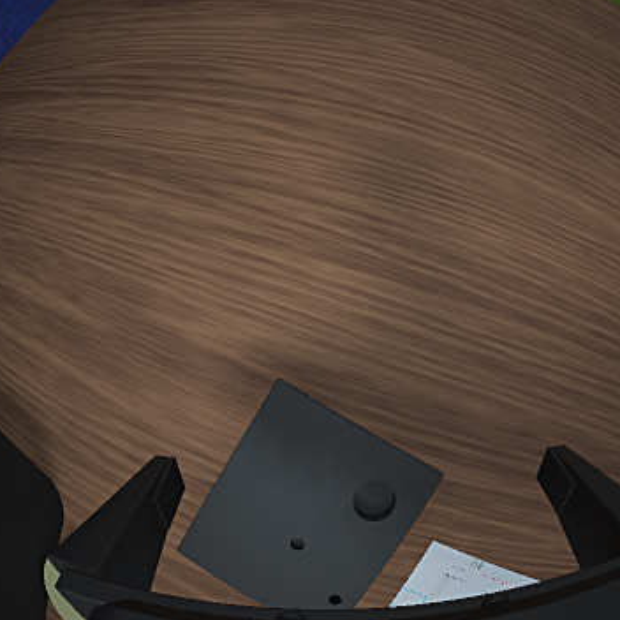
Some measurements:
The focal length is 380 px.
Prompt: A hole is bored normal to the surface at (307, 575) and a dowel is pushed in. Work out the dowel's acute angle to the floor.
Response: 90°

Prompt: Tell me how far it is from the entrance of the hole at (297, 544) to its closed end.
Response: 0.6cm

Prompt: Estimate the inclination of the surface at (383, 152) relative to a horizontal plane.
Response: 0°

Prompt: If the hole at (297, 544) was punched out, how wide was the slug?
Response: 0.7cm

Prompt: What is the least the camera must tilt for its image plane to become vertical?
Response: 77°

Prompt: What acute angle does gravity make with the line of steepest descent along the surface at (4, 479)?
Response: 0°

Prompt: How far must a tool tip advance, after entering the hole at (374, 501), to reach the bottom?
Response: 1.1cm

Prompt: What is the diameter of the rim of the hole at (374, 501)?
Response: 2.0cm

